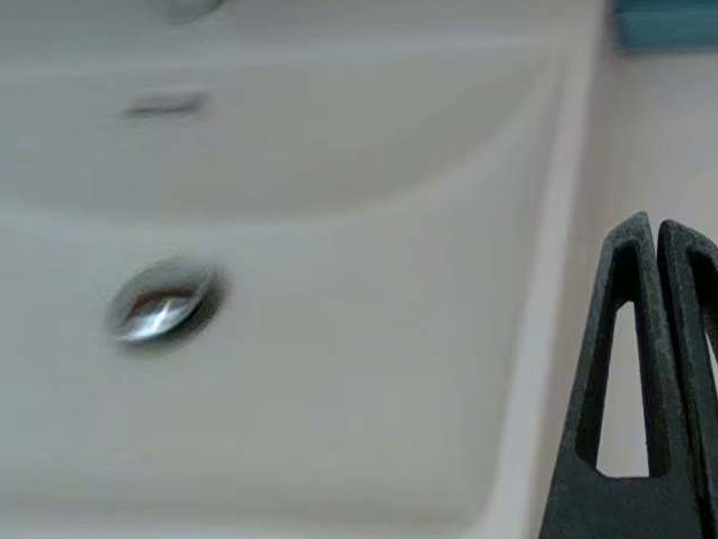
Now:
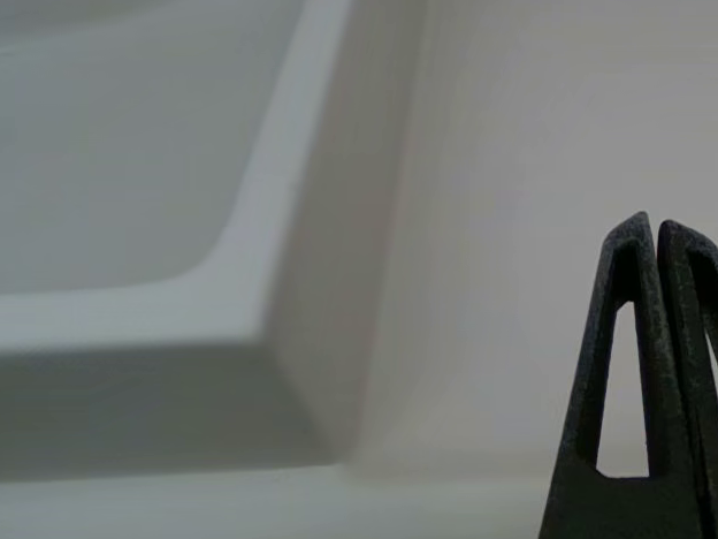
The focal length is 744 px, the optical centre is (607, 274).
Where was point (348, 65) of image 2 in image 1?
[556, 350]
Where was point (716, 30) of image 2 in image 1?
out of view
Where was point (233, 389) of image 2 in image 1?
out of view
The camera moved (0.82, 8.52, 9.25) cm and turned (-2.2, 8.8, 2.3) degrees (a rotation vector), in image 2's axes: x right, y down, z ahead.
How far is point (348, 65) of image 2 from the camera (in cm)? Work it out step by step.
Same point in image 1: (556, 350)
Lens distortion: small
Corrected for the turn = (556, 350) rotated by (2.2, -8.8, -2.3) degrees = (442, 327)
Parallax in y = 327 − 65 = 262 px
Pixels from centre = 327 − 274 = 53 px
Depth = (focal length × move down − pixels from centre × move ahead) / parallax = (744 × 8.52 − 53 × 9.25) / 262 = (6338.88 − 490.25) / 262 = 5848.63 / 262 = 22.3 cm
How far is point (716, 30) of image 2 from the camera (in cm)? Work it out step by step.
Same point in image 1: out of view, so can't triangulate
Depth by eye ≈ 33.3 cm
